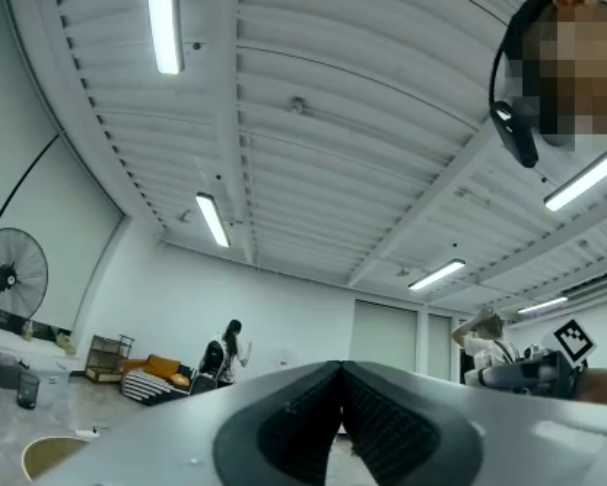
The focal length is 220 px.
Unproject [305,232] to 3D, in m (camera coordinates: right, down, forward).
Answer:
(0.029, -0.150, 3.232)

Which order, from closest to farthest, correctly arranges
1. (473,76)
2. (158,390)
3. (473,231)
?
(473,76), (473,231), (158,390)

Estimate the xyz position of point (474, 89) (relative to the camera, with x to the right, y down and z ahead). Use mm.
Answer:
(1132, -1116, 1083)

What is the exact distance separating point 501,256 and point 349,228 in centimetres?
244.8

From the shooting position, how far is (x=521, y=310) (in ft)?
11.524

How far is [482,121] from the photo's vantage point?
1238 millimetres

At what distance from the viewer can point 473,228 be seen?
2244mm

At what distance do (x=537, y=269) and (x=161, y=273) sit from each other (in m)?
7.056

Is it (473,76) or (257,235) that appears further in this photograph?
(257,235)

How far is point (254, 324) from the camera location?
389.3 cm

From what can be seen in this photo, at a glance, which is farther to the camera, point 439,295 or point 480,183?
point 439,295

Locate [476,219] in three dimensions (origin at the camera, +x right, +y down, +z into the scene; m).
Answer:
(2.015, -0.313, 2.102)

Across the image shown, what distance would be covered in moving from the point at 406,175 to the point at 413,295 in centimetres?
338.3

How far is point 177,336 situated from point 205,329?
1.746ft

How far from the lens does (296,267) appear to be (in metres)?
4.318

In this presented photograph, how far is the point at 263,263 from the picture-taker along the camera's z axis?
427.0cm

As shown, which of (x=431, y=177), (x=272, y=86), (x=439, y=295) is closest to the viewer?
(x=272, y=86)

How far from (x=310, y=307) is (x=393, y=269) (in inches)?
68.83

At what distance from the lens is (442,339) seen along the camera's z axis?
4275 mm

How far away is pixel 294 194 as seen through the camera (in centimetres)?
258.9

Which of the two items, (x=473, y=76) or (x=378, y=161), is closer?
(x=473, y=76)

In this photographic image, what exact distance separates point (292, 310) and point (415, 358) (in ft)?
9.391

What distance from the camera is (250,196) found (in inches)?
109.48
